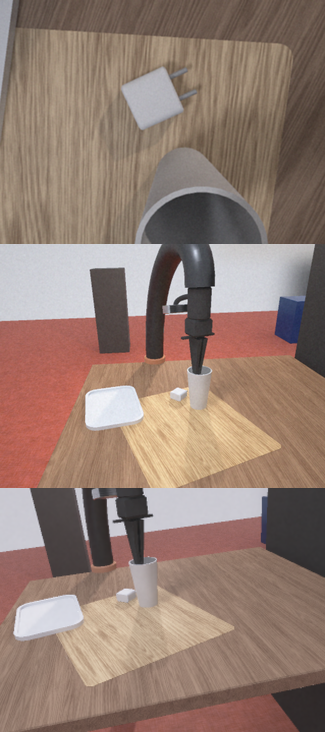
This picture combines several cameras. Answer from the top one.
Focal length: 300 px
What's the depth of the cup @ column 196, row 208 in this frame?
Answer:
The camera is 9.9 inches from the cup @ column 196, row 208.
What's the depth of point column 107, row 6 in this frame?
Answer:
The camera is 9.7 inches from point column 107, row 6.
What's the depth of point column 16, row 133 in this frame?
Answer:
The camera is 10.3 inches from point column 16, row 133.
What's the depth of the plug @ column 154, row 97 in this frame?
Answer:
The camera is 9.2 inches from the plug @ column 154, row 97.
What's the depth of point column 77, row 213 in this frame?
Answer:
The camera is 10.9 inches from point column 77, row 213.
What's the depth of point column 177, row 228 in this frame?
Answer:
The camera is 8.9 inches from point column 177, row 228.
